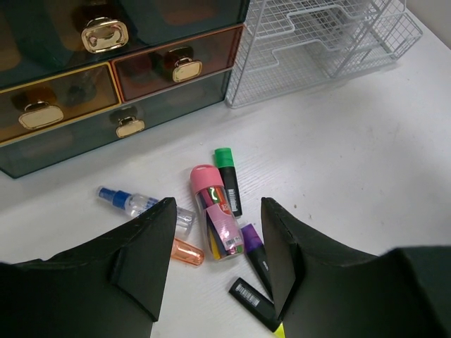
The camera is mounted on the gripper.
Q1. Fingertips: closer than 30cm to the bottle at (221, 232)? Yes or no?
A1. Yes

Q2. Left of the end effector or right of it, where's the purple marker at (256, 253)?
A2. Right

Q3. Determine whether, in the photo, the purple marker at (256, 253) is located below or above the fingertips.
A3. Below

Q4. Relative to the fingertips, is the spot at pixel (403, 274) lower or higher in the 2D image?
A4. Lower

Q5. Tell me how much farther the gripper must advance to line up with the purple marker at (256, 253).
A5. 6.5cm

